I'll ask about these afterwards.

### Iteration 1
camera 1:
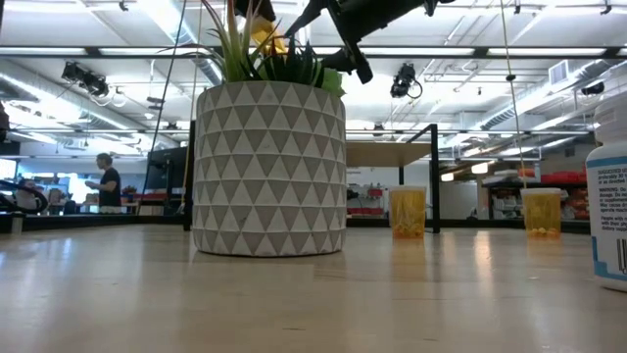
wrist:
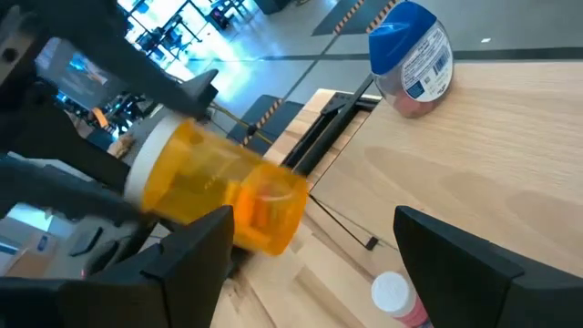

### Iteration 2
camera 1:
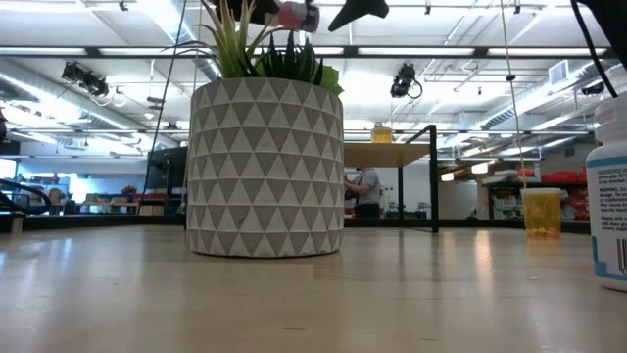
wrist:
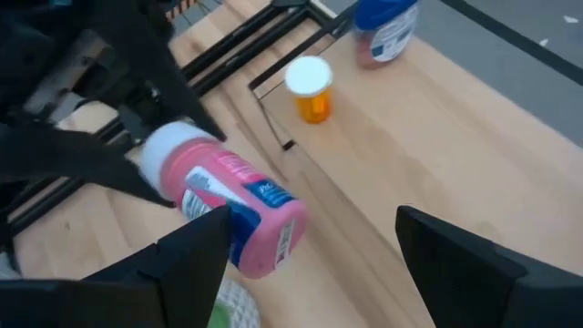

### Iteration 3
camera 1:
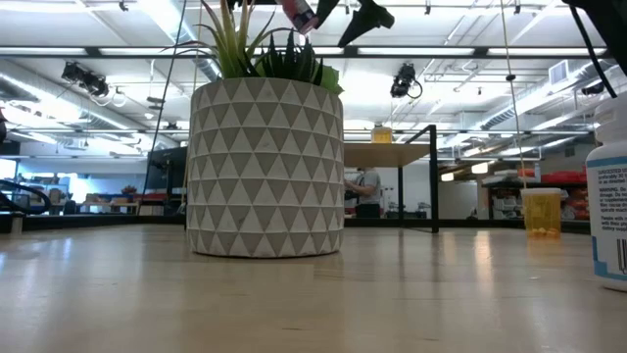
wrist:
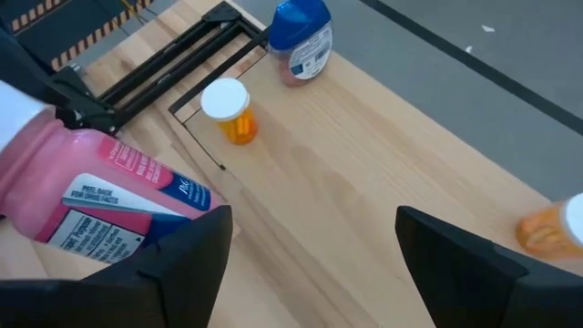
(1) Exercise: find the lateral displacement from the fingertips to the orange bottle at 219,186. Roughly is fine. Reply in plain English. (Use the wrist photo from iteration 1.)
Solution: 0.04 m to the left, roughly.
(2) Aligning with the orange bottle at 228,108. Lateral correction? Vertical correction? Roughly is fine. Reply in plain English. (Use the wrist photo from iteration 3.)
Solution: Shift 0.07 m to the left and 0.01 m up.
